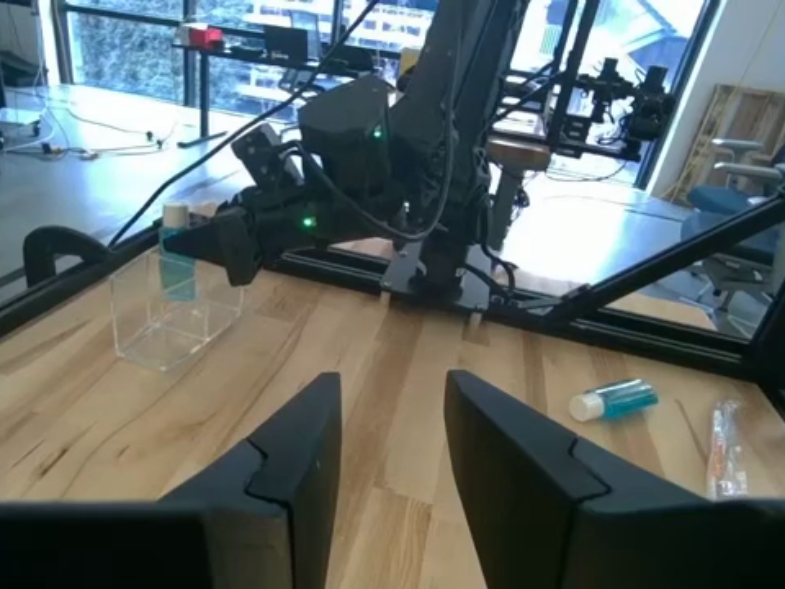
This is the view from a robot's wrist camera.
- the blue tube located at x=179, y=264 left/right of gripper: left
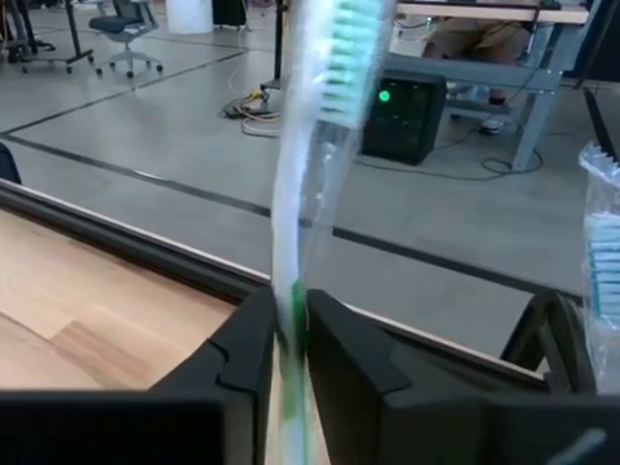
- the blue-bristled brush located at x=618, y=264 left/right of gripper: right
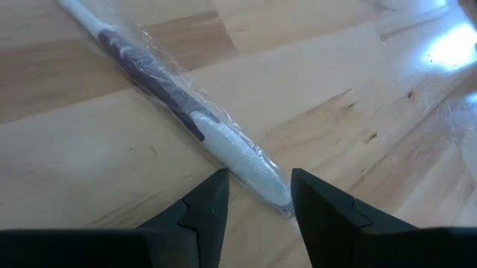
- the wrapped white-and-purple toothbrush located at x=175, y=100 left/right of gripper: left
